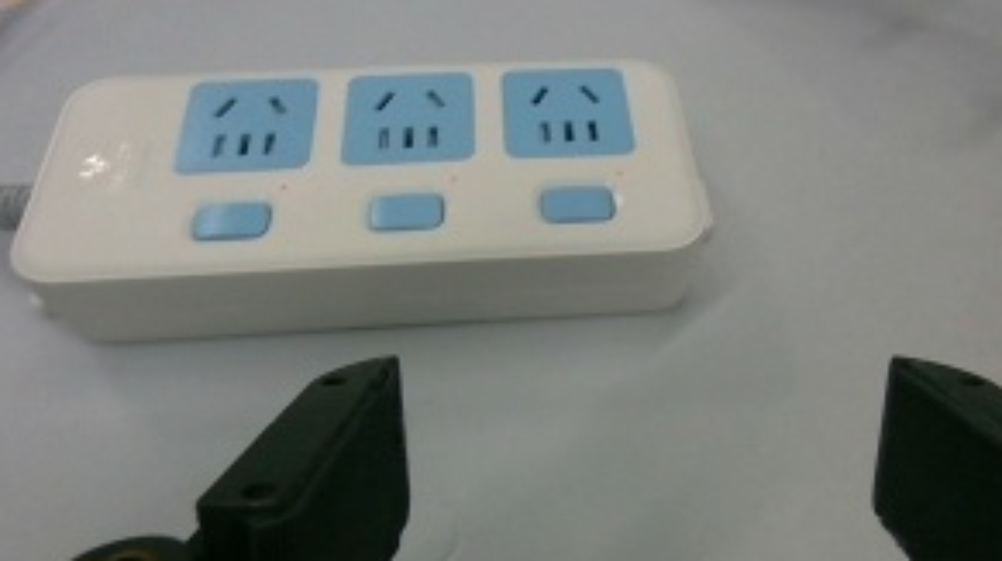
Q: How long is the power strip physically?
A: around 16.8 cm
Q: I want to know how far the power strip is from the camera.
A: It's 18.7 cm away.
